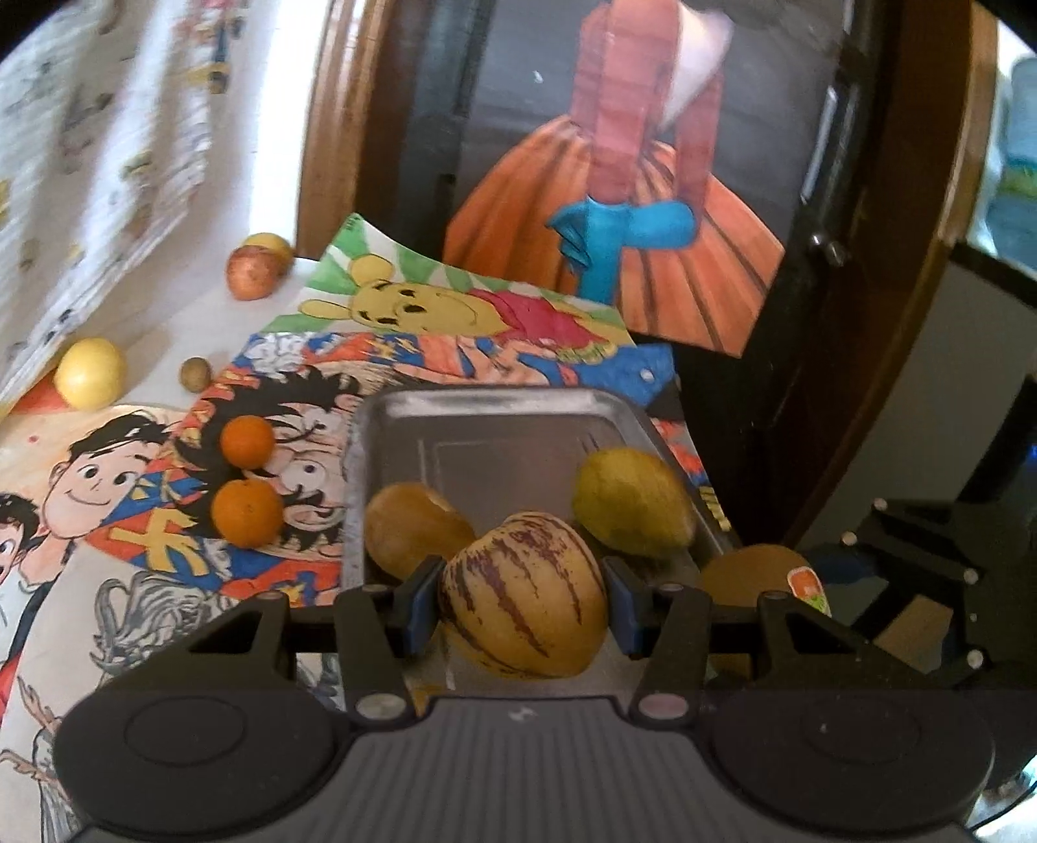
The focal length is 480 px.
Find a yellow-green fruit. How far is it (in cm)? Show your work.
Location: (632, 502)
Edge pixels: (574, 491), (693, 511)
Size in the image = sqrt((693 - 574)^2 + (511 - 491)^2) = 121 px
True size ≈ 6.3 cm
Depth = focal length * true size / size in the image = 480 * 6.3 / 121 = 25.0 cm
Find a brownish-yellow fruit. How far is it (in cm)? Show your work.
Location: (415, 532)
Edge pixels: (365, 547), (451, 507)
Size in the image = sqrt((451 - 365)^2 + (547 - 507)^2) = 95 px
True size ≈ 4.3 cm
Depth = focal length * true size / size in the image = 480 * 4.3 / 95 = 21.7 cm
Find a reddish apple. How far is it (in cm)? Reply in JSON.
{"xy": [253, 273], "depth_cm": 42.1}
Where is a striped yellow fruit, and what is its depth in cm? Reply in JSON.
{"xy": [524, 593], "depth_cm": 12.2}
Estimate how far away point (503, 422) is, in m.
0.336
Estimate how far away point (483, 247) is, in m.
0.752
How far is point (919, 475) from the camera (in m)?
0.532
